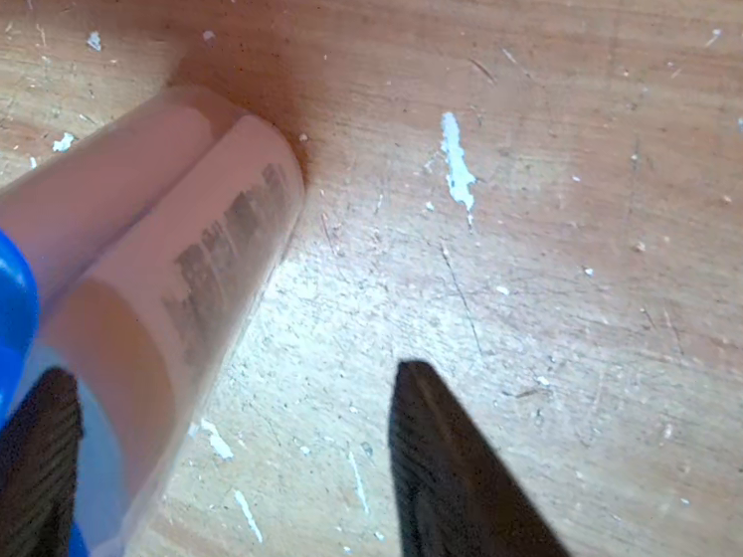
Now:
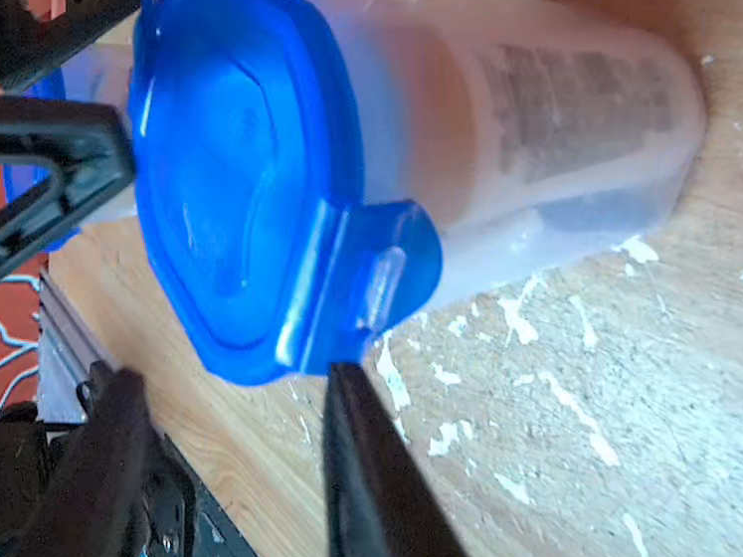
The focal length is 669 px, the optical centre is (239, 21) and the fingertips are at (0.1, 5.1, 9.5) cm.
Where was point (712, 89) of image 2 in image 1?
[307, 162]
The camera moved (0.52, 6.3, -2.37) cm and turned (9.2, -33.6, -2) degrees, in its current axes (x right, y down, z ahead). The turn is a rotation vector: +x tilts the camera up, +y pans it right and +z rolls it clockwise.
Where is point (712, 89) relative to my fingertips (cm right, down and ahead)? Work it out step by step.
Same point in image 1: (307, 162)
Lens distortion: small
Corrected for the turn = (307, 162) rotated by (-9.2, 33.6, 2) degrees = (800, 356)
Disparity in y = 356 - 89 = 267 px
Pixels from centre = 356 - 21 = 335 px
Depth = (focal length * move down - pixels from centre * move ahead) / disparity = (669 * 6.3 - 335 * (-2.37)) / 267 = (4214.7 - (-793.95)) / 267 = 5008.65 / 267 = 18.8 cm
Right of the camera = (x - centre x) * depth / focal length = (712 - 239) * 18.8 / 669 = 13.3 cm
Down from the camera = (y - centre y) * depth / focal length = (89 - 21) * 18.8 / 669 = 1.9 cm
Offset = (right, down, depth) - fingertips = (13.3, 1.9, 18.8) - (0.1, 5.1, 9.5) = (13.2, -3.2, 9.3) cm
Would the fingertips close on that exact spot? no
